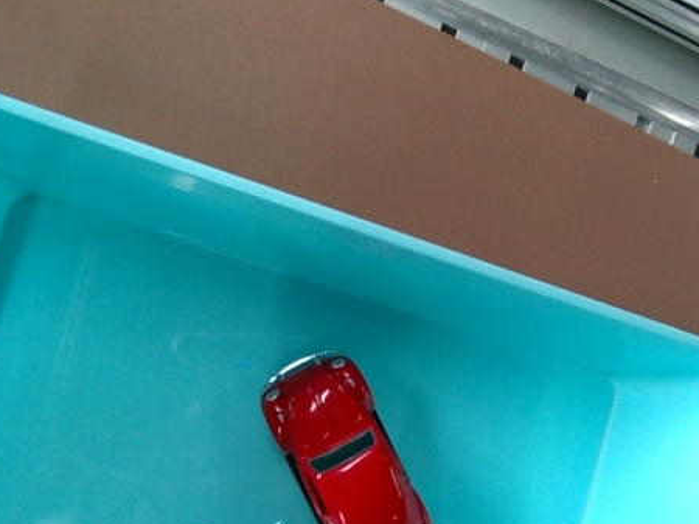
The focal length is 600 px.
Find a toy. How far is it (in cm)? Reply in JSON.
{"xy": [350, 476], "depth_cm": 25.1}
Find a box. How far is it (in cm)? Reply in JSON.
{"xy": [681, 473], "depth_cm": 25.9}
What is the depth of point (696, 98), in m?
1.228
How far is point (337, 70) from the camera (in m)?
0.291
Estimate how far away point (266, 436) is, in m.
0.277
